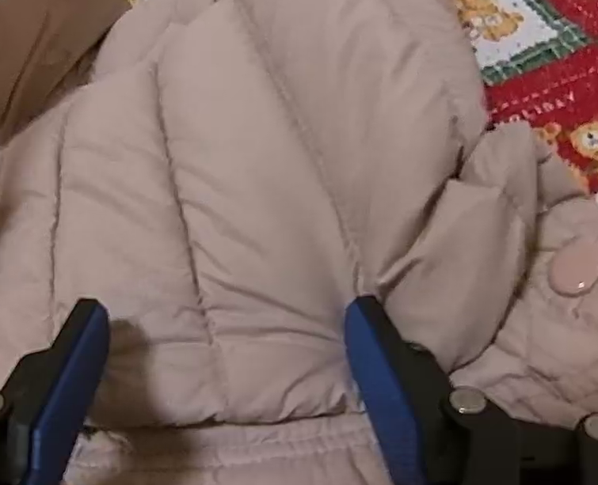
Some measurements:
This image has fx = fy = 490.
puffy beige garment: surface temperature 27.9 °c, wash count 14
- I want to know how far point [526, 3] is from the camera. Measure in cm. Leave out the unit.
= 18.6
- From the camera's point of view, which is nearer: point [164, 13] or the jacket at [238, 153]?
= jacket at [238, 153]
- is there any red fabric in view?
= yes, in the top right corner
- Quick one: depth of point [461, 85]? Measure in cm. Leave out the unit.
= 12.0
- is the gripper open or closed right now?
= the gripper is open, with its two fingers spread apart.
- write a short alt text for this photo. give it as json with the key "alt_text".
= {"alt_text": "a robot gripper with blue-padded fingers over a puffy beige quilted garment, with a red patterned fabric in the corner"}
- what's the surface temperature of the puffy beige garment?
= 27.9 °c
